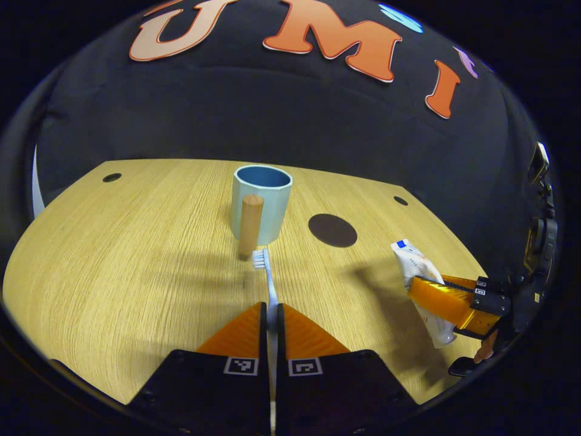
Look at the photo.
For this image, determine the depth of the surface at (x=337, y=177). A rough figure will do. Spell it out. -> fifty-four centimetres
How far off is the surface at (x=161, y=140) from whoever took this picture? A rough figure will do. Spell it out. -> thirty-nine centimetres
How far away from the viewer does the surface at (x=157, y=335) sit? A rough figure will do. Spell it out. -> twelve centimetres
